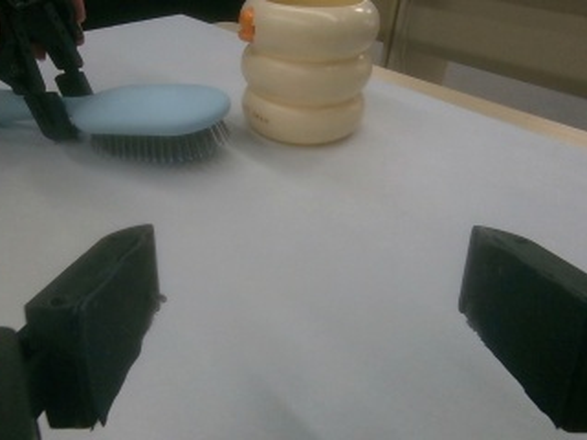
<question>How far is the spot at (360, 352) from me, looking through this camera in mm? Answer in a sentence.</question>
<answer>It's about 183 mm away.</answer>
<question>Range to the brush near (151, 110) in mm? Tell me briefly.</question>
<answer>Depth: 274 mm.</answer>
<question>The spot at (259, 290) nearer to the lens than the spot at (518, 33)? (Y/N)</question>
<answer>Y</answer>
<question>Of the two, the spot at (94, 347) and the spot at (118, 112), which is closest to the camera? Tell me briefly.</question>
<answer>the spot at (94, 347)</answer>
<question>How far does the camera sit from the spot at (303, 149) in mm? Tell me briefly.</question>
<answer>Looks like 318 mm.</answer>
<question>What's the distance to the spot at (4, 301) from the camera position in mm? Answer in a sentence.</question>
<answer>It's 188 mm away.</answer>
